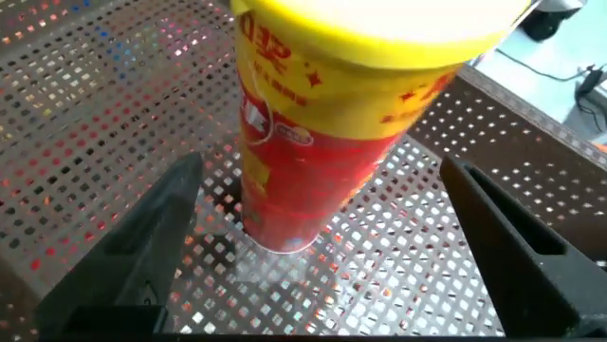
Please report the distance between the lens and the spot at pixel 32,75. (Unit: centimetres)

27.2

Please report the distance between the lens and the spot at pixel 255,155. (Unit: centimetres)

12.5

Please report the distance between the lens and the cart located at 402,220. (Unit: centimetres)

27.1

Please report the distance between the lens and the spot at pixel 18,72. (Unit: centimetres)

27.1

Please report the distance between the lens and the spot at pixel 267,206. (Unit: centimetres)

15.9

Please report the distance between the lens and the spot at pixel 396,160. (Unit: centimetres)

29.8

